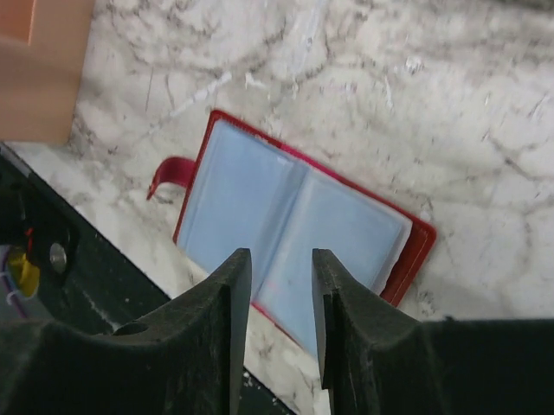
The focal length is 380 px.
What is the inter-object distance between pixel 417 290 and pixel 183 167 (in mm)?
170

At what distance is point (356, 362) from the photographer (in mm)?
50

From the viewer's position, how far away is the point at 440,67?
0.555 feet

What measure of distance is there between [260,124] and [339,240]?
0.288ft

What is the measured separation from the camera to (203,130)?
0.259m

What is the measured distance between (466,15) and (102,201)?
0.307m

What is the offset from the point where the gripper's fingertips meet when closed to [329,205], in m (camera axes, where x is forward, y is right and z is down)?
(0.049, 0.026, -0.020)

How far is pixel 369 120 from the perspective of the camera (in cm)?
19.1

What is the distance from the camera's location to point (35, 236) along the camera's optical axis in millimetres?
401

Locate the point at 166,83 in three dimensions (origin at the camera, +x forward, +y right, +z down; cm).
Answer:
(27.7, -7.9, -9.0)

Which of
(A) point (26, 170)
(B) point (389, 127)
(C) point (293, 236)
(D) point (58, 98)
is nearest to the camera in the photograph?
(B) point (389, 127)

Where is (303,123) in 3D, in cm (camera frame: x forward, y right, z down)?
(21.4, 1.5, -4.8)

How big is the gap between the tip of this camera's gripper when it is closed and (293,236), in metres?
0.066

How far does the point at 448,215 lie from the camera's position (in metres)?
0.173

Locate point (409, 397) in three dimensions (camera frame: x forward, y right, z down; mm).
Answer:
(39, 14, 20)

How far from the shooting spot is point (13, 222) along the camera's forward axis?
1.281 ft

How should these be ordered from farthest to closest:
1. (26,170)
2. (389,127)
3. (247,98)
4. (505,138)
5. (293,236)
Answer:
(26,170), (247,98), (293,236), (389,127), (505,138)

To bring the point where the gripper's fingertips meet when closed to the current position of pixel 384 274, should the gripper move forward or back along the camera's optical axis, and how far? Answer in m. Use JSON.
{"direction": "forward", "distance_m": 0.036}

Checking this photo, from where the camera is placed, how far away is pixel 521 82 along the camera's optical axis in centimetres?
15.1

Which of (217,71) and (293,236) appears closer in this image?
(293,236)

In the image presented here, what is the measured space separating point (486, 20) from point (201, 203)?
0.611ft

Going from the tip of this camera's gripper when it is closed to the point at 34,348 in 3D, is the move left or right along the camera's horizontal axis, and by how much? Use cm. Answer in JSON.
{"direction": "left", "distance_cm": 2.3}

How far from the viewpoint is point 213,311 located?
0.086 m

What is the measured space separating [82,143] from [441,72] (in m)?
0.309

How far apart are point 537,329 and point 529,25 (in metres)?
0.165

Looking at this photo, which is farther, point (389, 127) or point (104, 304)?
point (104, 304)

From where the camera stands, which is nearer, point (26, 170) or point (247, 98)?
point (247, 98)
